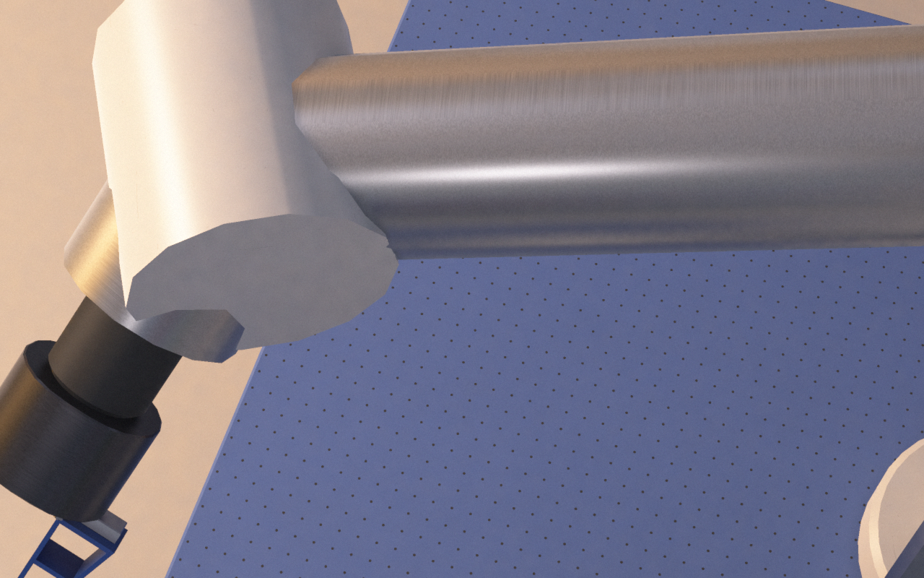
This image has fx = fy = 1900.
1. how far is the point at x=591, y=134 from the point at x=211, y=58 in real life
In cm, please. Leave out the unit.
14.8
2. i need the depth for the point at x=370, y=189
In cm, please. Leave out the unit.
70.1
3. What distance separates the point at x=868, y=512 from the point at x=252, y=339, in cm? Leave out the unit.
41.3
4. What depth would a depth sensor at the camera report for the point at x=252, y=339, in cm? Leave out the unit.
76.4
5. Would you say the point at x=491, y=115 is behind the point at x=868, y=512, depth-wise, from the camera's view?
no
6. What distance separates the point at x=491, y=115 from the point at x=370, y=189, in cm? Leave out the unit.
5.3
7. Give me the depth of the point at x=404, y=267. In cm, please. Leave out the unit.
111.5
